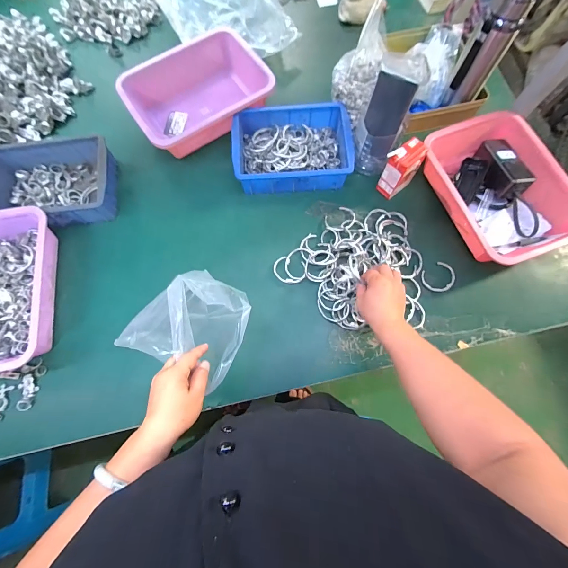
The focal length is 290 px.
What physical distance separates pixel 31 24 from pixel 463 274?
1.209 meters

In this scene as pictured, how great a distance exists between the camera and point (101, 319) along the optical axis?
57.2 centimetres

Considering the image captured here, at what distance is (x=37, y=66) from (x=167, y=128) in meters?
0.343

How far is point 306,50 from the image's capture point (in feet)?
2.502

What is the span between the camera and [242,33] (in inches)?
28.76

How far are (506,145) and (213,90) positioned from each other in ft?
2.177

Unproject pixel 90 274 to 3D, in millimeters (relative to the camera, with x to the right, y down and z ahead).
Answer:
(-393, -20, 589)

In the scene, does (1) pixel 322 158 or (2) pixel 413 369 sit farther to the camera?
(1) pixel 322 158

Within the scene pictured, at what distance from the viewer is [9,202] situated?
61.0cm

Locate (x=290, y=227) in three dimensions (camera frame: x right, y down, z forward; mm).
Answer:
(14, -121, 617)

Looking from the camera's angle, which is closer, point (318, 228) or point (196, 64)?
point (318, 228)

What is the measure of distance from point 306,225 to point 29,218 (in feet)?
1.798

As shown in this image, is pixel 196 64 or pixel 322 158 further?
pixel 196 64

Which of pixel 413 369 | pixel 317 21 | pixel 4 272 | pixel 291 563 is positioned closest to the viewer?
pixel 291 563

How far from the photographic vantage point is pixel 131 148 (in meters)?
0.700

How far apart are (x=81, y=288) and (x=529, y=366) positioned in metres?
1.577

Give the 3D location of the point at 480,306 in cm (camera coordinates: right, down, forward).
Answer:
(38.1, 4.4, 56.1)

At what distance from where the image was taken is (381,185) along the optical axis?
61.6 centimetres

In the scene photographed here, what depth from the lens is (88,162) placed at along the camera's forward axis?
25.79 inches

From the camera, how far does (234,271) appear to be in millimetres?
601

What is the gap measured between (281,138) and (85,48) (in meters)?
0.617

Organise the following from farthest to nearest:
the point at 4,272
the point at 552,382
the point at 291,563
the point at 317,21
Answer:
the point at 552,382
the point at 317,21
the point at 4,272
the point at 291,563

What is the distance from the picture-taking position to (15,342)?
53.7 cm
